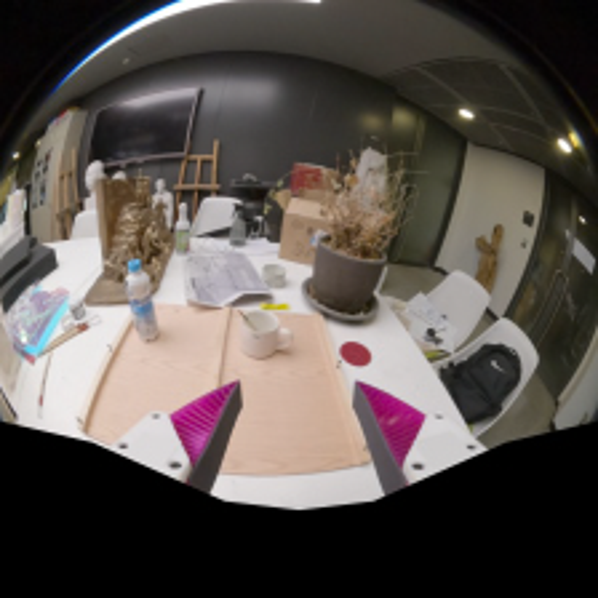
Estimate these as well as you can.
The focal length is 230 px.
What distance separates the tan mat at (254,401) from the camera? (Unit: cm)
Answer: 42.4 cm
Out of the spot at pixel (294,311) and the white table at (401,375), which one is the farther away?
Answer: the spot at pixel (294,311)
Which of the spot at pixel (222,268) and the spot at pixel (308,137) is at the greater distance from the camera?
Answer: the spot at pixel (308,137)
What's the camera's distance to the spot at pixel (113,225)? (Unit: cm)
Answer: 58.6 cm
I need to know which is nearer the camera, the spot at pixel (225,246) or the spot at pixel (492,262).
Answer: the spot at pixel (225,246)
